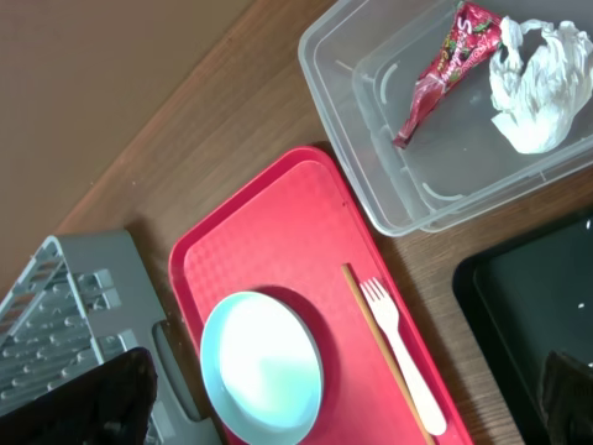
In the camera's view, would moving the gripper a little to the right bring it sideways nearer to the red wrapper near (470,45)?
yes
A horizontal scan of the image sees the fork near (377,296) before the red wrapper near (470,45). At which edge, right or left, does the scan finish?
right
Cutting away the image from the top down, is the fork near (377,296) gone before the red wrapper near (470,45)?
no
